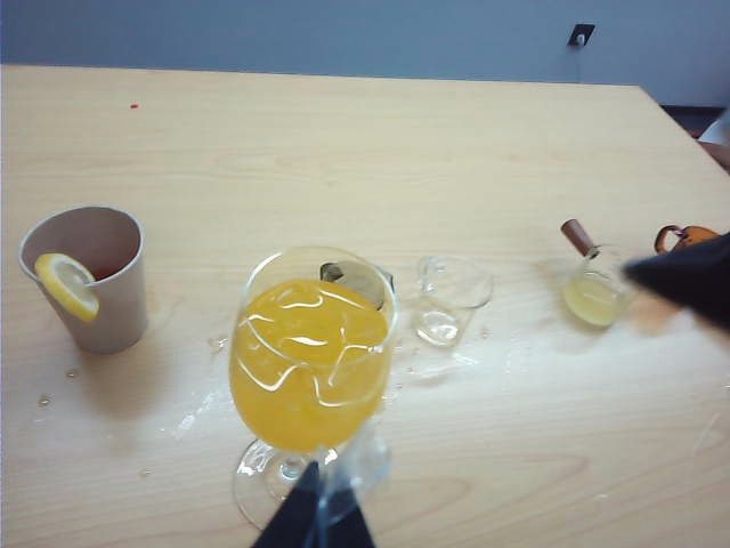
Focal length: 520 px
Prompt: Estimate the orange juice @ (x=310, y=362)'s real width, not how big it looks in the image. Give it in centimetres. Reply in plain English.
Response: Around 7.0 cm across.

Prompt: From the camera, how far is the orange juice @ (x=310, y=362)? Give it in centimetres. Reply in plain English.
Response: 22.3 cm.

